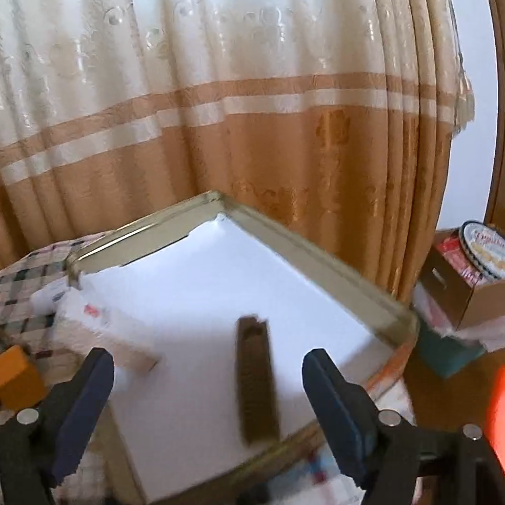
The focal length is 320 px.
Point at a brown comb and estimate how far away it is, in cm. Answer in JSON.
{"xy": [257, 380], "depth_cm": 19.1}
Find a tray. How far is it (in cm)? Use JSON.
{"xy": [331, 285], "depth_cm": 24.1}
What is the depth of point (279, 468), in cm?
15.2
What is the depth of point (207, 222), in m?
0.390
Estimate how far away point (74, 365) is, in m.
0.262
